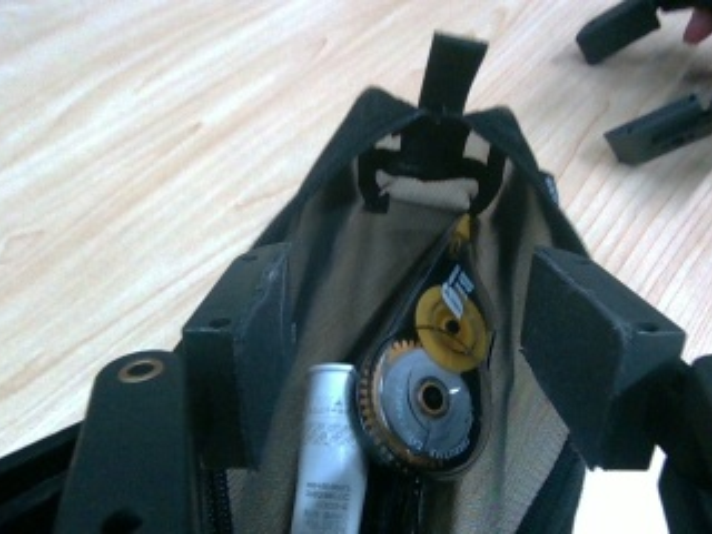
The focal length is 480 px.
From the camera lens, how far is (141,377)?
0.068m

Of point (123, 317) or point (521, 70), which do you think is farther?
point (521, 70)

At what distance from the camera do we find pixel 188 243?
0.217 metres

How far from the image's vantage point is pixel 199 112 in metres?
0.262

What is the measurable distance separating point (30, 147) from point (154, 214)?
85mm

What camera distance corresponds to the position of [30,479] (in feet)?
0.211

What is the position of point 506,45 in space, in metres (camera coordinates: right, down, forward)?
(0.092, -0.136, 0.294)

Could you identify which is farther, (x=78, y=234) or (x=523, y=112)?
(x=523, y=112)

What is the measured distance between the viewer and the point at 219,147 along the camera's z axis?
248 mm

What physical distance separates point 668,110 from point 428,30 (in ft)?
0.495

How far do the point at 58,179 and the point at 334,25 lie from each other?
0.184 meters

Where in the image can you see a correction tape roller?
[432, 390]

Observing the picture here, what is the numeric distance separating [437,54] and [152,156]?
153 millimetres

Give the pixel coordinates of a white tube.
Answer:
(328,443)

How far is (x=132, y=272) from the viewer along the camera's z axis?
0.687 feet

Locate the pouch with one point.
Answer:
[394, 123]

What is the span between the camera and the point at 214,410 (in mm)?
74

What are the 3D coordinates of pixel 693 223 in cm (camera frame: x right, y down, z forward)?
(15.9, -2.0, 22.4)

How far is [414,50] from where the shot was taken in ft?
0.953

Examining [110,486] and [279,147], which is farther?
[279,147]
